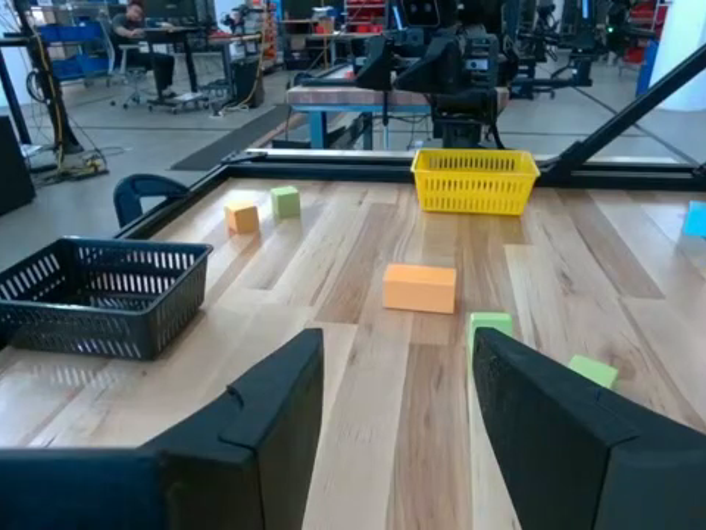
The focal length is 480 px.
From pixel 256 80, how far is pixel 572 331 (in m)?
5.155

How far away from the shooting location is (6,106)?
14.018 ft

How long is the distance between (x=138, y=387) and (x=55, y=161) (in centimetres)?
478.2

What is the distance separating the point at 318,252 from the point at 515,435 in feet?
1.455

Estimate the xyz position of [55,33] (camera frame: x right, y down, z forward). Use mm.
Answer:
(-2741, -2134, 4416)

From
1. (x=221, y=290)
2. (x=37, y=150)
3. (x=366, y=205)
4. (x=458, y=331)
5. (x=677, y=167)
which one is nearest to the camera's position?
(x=458, y=331)

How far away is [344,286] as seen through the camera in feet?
1.495

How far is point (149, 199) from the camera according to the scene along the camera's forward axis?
674 millimetres

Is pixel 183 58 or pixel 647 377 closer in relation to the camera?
pixel 647 377

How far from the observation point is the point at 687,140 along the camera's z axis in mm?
3538

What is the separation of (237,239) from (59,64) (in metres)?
5.291

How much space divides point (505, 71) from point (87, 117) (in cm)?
573.8

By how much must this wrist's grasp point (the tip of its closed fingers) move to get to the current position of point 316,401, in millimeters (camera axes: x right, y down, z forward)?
(-19, 6, -18)

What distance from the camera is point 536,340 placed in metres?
0.370

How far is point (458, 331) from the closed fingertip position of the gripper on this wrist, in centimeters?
28.6

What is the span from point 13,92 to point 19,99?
1.538 feet

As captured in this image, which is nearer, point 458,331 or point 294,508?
point 294,508

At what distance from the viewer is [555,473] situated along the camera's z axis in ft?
0.231

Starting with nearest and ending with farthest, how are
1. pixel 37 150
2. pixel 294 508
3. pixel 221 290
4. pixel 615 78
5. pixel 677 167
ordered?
1. pixel 294 508
2. pixel 221 290
3. pixel 677 167
4. pixel 37 150
5. pixel 615 78

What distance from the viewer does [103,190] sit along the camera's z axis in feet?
12.848

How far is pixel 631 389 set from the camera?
318mm

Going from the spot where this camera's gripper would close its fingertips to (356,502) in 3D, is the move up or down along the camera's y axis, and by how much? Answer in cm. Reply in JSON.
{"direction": "down", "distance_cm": 10.6}

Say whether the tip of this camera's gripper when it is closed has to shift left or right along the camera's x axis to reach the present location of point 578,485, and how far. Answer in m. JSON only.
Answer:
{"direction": "right", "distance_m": 0.019}

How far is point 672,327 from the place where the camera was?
1.237 ft

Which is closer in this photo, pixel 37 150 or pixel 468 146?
pixel 468 146

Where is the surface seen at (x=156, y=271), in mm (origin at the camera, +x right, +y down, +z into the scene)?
(-178, 6, 435)

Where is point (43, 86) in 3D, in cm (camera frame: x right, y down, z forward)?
(-277.1, -160.1, 429.5)
